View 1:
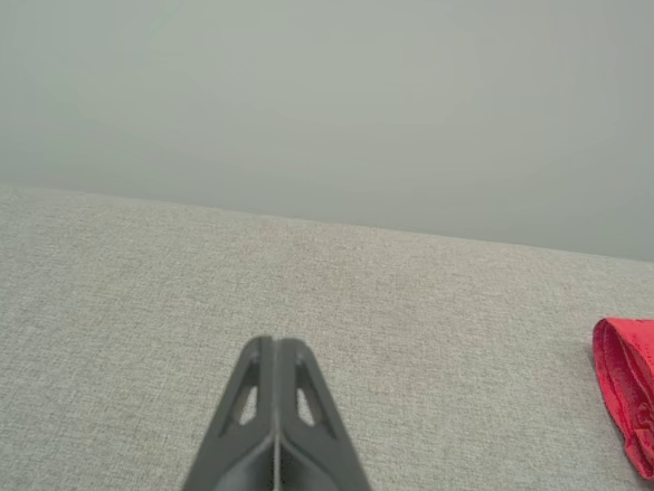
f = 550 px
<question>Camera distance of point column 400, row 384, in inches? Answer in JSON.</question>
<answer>{"value_in": 11.8}</answer>
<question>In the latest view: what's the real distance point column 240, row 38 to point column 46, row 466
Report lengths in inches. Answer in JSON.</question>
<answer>{"value_in": 19.9}</answer>
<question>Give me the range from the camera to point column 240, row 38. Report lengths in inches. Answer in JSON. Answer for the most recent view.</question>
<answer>{"value_in": 24.1}</answer>
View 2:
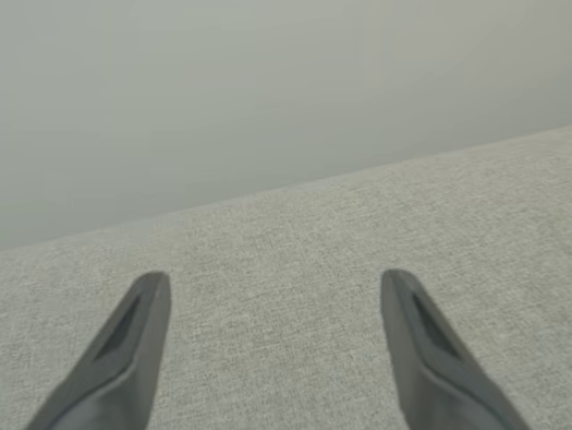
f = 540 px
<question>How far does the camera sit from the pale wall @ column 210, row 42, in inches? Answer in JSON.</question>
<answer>{"value_in": 20.9}</answer>
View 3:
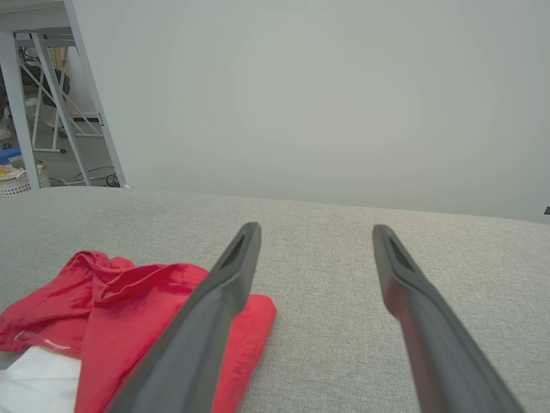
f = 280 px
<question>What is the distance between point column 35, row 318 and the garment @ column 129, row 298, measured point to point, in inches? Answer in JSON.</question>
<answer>{"value_in": 3.1}</answer>
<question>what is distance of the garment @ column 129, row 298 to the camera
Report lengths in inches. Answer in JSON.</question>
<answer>{"value_in": 10.2}</answer>
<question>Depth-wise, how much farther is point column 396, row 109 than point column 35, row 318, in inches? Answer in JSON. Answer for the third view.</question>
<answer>{"value_in": 12.9}</answer>
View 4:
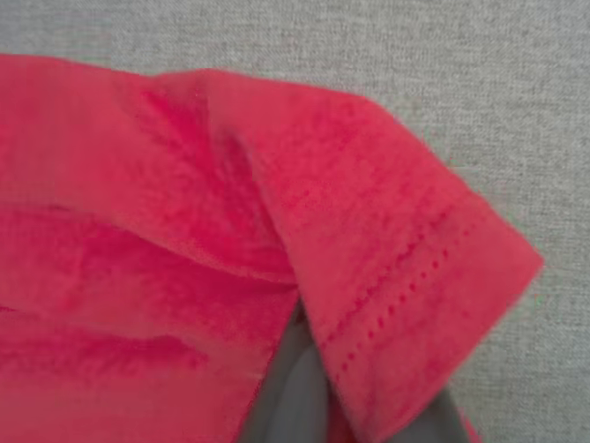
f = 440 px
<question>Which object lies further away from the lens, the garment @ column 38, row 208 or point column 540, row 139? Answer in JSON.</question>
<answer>{"value": "garment @ column 38, row 208"}</answer>
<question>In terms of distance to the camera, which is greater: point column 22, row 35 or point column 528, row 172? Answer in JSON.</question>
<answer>{"value": "point column 22, row 35"}</answer>
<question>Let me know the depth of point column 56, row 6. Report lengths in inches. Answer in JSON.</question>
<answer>{"value_in": 6.2}</answer>
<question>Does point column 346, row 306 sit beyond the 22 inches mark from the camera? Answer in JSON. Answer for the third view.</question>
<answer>{"value": false}</answer>
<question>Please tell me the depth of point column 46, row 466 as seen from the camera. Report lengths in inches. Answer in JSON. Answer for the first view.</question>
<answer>{"value_in": 8.8}</answer>
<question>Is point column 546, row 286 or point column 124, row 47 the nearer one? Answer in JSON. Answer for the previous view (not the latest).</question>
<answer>{"value": "point column 546, row 286"}</answer>
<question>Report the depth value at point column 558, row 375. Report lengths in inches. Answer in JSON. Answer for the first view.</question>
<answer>{"value_in": 12.9}</answer>
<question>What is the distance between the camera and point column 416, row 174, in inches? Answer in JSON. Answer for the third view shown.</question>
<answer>{"value_in": 24.9}</answer>
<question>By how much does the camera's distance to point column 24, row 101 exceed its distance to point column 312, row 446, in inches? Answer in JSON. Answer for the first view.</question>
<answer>{"value_in": 23.4}</answer>
